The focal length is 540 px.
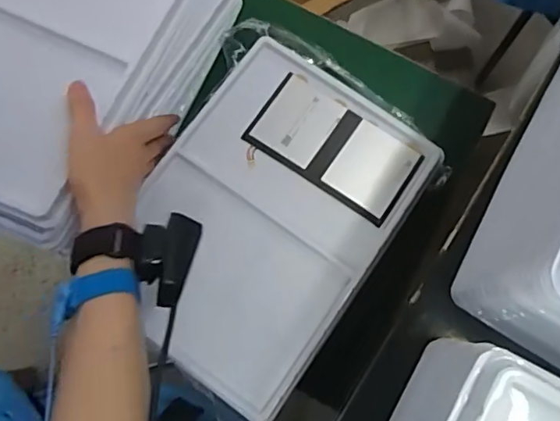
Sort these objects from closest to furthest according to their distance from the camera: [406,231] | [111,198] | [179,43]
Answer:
[111,198] → [179,43] → [406,231]

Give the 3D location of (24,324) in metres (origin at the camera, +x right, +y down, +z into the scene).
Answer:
(-0.475, 0.207, 1.098)

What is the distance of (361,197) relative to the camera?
1.825 feet

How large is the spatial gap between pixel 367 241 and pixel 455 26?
72.9cm

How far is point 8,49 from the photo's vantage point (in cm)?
51.7

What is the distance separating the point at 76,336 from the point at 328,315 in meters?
0.239

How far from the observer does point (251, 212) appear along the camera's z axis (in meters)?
0.567

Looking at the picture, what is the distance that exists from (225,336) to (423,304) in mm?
228

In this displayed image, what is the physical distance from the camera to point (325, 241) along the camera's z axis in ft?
1.812

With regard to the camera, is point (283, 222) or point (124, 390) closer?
point (124, 390)

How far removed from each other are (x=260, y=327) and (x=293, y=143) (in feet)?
0.617

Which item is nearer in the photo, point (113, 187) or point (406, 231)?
point (113, 187)

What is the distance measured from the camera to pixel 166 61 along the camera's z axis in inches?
21.04

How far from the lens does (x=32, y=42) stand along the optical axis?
513 mm

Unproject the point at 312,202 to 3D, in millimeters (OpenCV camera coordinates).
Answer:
(35, -10, 562)

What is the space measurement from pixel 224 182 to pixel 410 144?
201 mm

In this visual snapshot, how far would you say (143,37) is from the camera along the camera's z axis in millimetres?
501

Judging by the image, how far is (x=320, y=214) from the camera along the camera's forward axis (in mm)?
558

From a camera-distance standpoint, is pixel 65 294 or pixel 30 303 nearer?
pixel 65 294

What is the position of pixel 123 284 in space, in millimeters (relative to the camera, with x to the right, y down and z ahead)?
(-112, 51, 414)

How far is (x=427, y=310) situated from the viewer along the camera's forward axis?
1.279ft

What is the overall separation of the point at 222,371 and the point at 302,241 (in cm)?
14.3

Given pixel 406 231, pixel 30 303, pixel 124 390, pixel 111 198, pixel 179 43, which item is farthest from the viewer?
pixel 30 303
